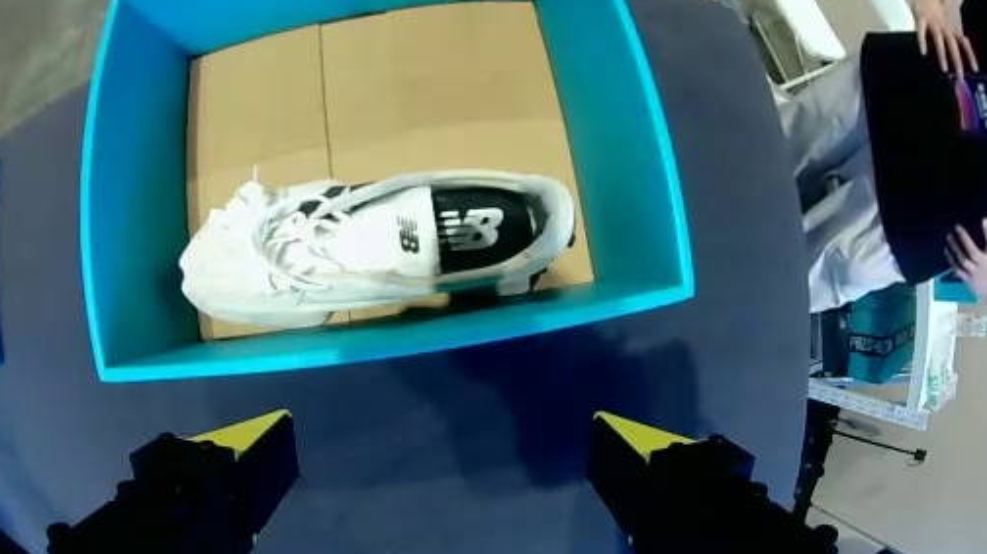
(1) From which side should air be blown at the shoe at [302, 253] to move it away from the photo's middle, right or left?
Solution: Right.
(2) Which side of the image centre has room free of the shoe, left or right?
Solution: Right.
